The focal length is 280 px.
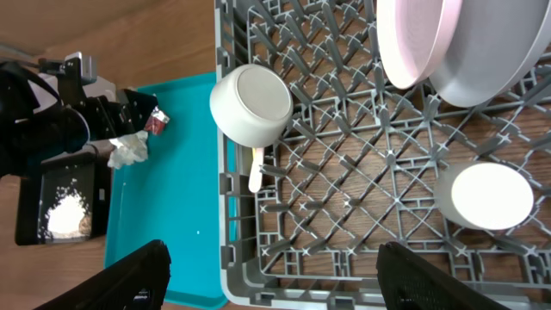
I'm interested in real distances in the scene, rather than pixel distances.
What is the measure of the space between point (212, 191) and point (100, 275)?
43.8cm

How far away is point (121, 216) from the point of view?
0.579m

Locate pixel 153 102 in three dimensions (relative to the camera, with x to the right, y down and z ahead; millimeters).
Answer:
(-204, -88, 477)

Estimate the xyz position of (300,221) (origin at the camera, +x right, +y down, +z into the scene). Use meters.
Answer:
(0.039, 0.099, 0.408)

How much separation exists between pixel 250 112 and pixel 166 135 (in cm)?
28.5

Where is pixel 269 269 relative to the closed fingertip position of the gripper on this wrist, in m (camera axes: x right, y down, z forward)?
(-0.004, 0.139, 0.325)

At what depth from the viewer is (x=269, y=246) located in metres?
0.356

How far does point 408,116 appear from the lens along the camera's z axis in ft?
1.248

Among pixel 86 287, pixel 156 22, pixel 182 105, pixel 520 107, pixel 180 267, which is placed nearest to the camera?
pixel 86 287

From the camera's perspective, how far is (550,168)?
1.029ft

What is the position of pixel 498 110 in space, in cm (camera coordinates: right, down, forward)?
(27.7, -5.3, 34.0)

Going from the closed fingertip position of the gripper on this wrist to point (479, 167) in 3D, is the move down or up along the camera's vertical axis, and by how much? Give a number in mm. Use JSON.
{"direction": "up", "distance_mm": 23}

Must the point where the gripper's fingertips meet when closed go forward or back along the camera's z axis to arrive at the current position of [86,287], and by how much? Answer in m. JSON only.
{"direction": "back", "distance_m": 0.033}

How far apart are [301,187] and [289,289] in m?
0.142

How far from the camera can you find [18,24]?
0.740 metres

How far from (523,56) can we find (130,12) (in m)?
0.767

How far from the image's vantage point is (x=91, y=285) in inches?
2.43

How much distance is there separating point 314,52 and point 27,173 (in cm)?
42.2

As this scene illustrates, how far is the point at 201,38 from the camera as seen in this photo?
57.2 cm

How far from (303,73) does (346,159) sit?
0.163 meters

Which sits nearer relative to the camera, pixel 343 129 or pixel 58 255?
pixel 343 129

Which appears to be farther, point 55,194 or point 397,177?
point 55,194

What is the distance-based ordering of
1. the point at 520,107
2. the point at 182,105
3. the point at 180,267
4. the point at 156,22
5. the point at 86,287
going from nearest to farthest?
the point at 86,287 < the point at 520,107 < the point at 180,267 < the point at 182,105 < the point at 156,22

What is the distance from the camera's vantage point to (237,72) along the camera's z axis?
1.190 feet

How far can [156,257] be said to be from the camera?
85 mm

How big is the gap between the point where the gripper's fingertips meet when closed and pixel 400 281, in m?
0.040

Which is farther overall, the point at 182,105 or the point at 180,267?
the point at 182,105
